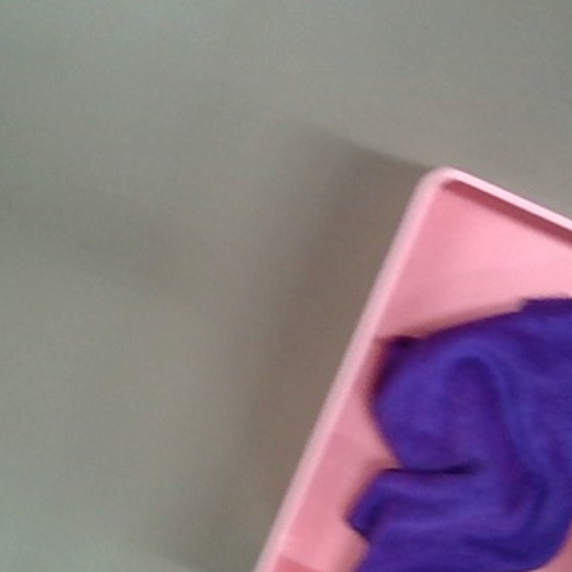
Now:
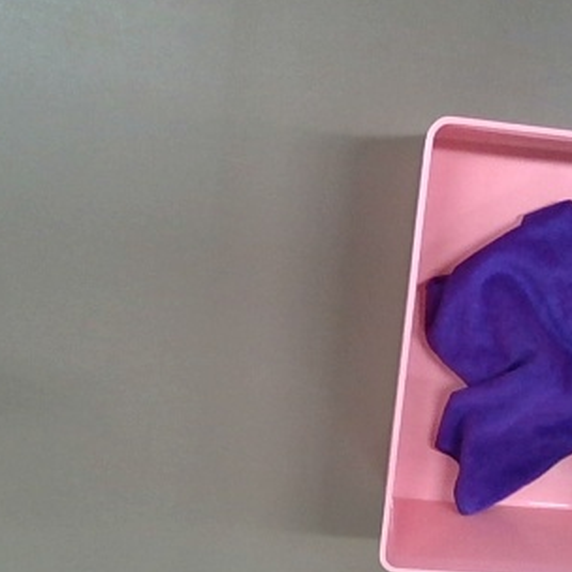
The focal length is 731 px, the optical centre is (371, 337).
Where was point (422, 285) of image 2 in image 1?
[381, 340]
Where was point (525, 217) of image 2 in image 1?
[526, 303]
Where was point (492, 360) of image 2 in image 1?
[435, 452]
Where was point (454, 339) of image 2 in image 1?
[399, 414]
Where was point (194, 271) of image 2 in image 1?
[127, 242]
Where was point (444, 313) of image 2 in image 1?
[397, 382]
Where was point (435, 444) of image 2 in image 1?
[346, 517]
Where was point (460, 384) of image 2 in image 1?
[392, 463]
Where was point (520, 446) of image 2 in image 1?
[437, 552]
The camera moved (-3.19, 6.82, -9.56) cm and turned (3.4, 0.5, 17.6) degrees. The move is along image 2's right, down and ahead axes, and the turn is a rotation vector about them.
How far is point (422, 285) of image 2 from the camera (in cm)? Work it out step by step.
In image 1: (381, 340)
Lens distortion: small
Without the rotation = (381, 340) rotated by (-3.4, -0.5, -17.6) degrees = (382, 381)
Parallax in y = 381 - 285 = 96 px
Pixels from centre = 381 - 337 = 44 px
Depth = (focal length · move down - pixels from centre · move ahead) / parallax = (731 · 6.82 - 44 · (-9.56)) / 96 = (4985.42 - (-420.64)) / 96 = 5406.06 / 96 = 56.3 cm
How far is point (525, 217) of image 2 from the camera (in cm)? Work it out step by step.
In image 1: (526, 303)
Lens distortion: small
Without the rotation = (526, 303) rotated by (-3.4, -0.5, -17.6) degrees = (508, 302)
Parallax in y = 302 - 217 = 85 px
Pixels from centre = 302 - 337 = -35 px
Depth = (focal length · move down - pixels from centre · move ahead) / parallax = (731 · 6.82 - (-35) · (-9.56)) / 85 = (4985.42 - 334.6) / 85 = 4650.82 / 85 = 54.7 cm
